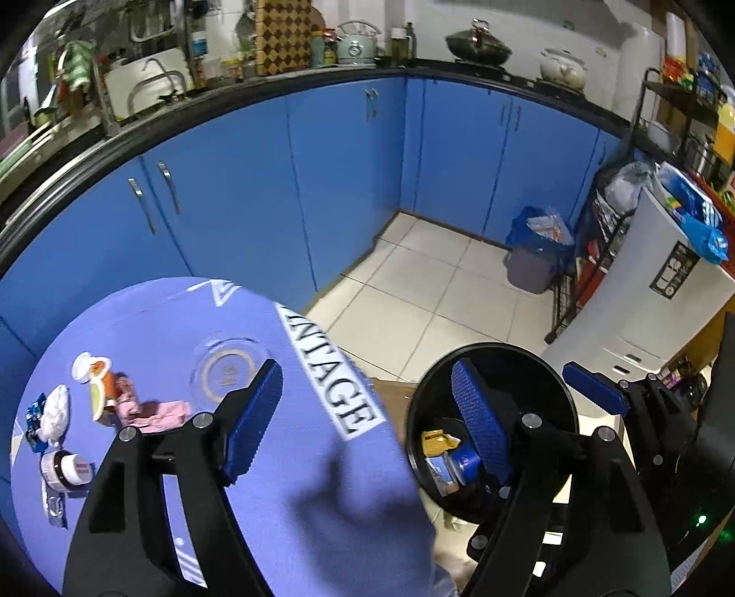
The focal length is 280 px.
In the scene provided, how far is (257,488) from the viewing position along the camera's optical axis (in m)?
0.16

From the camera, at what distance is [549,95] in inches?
30.97

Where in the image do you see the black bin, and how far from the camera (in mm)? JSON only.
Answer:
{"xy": [494, 356], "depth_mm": 331}

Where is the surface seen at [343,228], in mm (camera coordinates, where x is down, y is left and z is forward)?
(-246, 83, 1017)

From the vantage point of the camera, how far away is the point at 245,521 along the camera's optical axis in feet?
0.47

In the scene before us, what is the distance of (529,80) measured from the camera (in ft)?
2.70

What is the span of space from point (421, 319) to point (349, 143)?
26.17 inches

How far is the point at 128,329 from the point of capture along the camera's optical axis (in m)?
0.26

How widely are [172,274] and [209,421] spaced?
1.772 feet

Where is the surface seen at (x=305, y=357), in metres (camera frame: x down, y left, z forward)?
(0.055, 0.054, 0.243)

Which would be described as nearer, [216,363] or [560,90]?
[216,363]

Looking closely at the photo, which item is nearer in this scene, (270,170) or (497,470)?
(497,470)

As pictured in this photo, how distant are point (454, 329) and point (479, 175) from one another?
2.246 feet

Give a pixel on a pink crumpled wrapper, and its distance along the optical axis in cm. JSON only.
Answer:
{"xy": [161, 413], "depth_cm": 18.8}

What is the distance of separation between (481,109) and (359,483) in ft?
4.03

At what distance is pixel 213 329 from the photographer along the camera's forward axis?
0.862 feet

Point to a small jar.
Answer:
[67, 469]

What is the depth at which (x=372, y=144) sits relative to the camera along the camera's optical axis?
36.89 inches

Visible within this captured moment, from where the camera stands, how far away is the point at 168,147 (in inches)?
14.06

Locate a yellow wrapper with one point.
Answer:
[437, 442]

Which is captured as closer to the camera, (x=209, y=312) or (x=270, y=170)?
(x=209, y=312)

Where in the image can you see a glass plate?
[230,368]

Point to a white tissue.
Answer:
[55,409]
